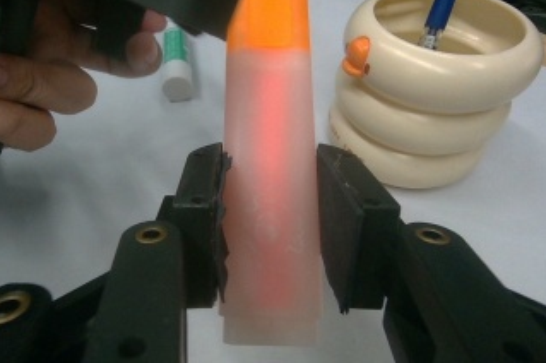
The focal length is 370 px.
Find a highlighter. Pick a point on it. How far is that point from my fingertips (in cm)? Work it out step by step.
Where the fingertips would meet: pixel (261, 178), depth ≈ 11.2 cm
Highlighter: pixel (271, 305), depth ≈ 8.2 cm
Forward = object depth − fingertip depth = 8.2 − 11.2 = -3.0 cm
Right of the fingertips ≈ 0.0 cm
Down from the fingertips ≈ 2.6 cm
Distance = √(forward² + right² + down²) = √((-3.0)² + 0.0² + 2.6²) = 4.0 cm
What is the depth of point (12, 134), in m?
0.155
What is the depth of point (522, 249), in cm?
21.5
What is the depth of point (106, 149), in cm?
28.3
